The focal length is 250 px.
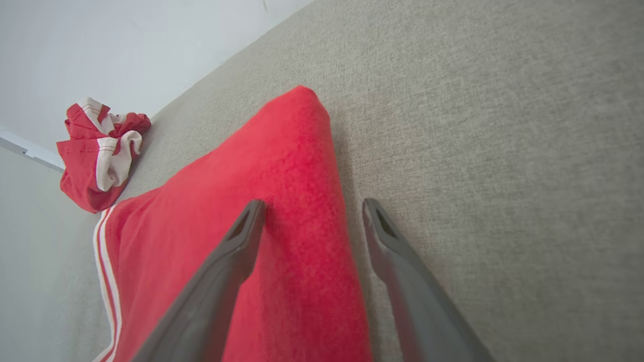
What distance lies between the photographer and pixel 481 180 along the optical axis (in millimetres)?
86

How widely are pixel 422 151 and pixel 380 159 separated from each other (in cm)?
1.8

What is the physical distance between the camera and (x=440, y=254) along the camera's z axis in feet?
0.28

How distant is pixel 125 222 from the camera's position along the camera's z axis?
7.68 inches

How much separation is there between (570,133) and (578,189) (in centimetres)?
2.0

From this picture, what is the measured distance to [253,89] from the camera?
0.22 metres

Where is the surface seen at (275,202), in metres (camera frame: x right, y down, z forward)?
(-0.022, 0.001, 0.118)

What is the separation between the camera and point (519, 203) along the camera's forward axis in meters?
0.08

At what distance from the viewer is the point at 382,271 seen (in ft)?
0.27

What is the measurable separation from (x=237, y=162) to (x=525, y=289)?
0.14 meters

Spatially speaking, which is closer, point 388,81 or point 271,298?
point 271,298

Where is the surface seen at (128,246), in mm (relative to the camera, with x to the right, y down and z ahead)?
(-140, 34, 176)

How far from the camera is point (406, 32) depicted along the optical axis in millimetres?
141

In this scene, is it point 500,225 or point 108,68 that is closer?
point 500,225

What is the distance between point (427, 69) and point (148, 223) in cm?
20.1

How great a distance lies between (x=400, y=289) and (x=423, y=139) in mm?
65

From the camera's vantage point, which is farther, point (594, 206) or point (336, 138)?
point (336, 138)

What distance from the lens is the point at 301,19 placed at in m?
0.24

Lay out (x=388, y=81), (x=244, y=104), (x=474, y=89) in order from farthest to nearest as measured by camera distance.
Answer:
1. (x=244, y=104)
2. (x=388, y=81)
3. (x=474, y=89)

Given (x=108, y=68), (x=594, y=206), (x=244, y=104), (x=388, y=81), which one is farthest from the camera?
(x=108, y=68)

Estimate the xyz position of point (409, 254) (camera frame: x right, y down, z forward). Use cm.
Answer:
(2.8, 1.7, 7.8)

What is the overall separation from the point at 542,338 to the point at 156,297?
7.03 inches

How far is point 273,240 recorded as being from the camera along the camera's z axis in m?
0.11
